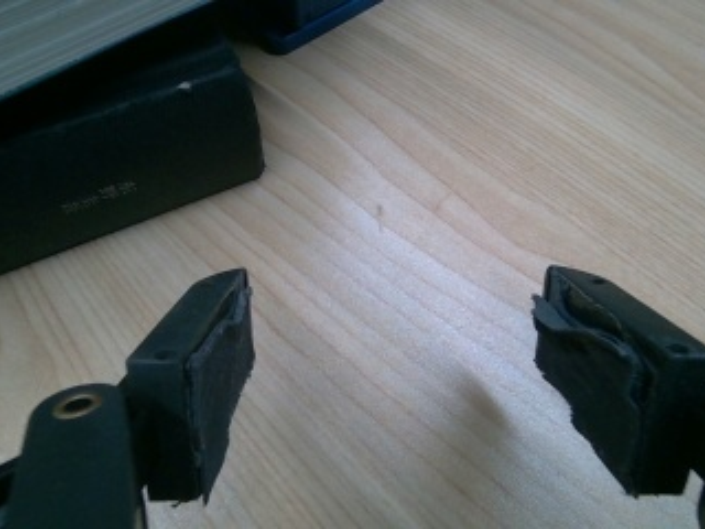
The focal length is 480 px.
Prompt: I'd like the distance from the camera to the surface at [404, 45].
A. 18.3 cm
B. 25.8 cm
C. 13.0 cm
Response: A. 18.3 cm

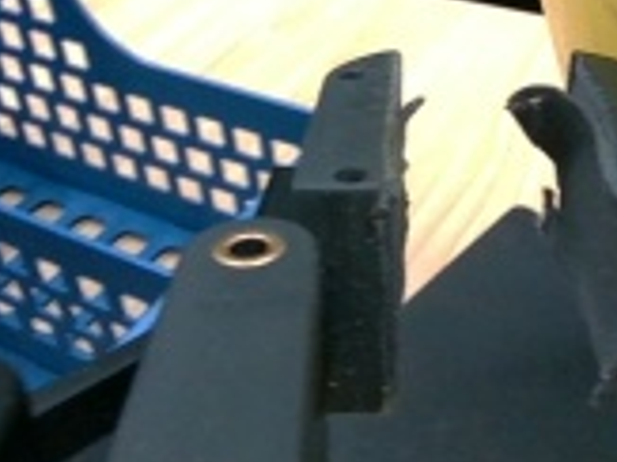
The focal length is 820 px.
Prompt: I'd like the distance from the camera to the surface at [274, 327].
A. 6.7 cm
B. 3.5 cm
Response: A. 6.7 cm

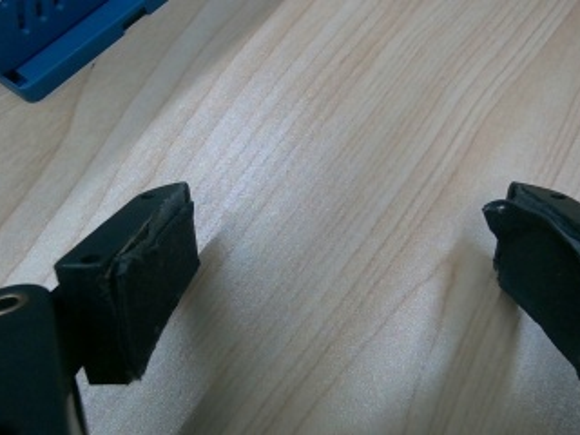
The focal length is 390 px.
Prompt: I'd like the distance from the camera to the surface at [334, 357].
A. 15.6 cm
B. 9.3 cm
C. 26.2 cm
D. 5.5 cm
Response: B. 9.3 cm

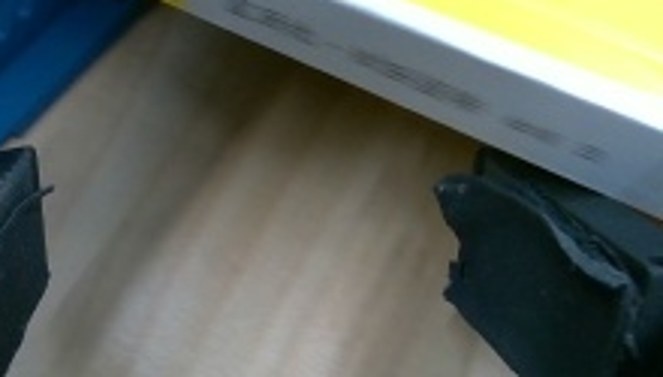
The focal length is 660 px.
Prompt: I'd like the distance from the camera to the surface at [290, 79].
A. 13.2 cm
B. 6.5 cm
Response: A. 13.2 cm

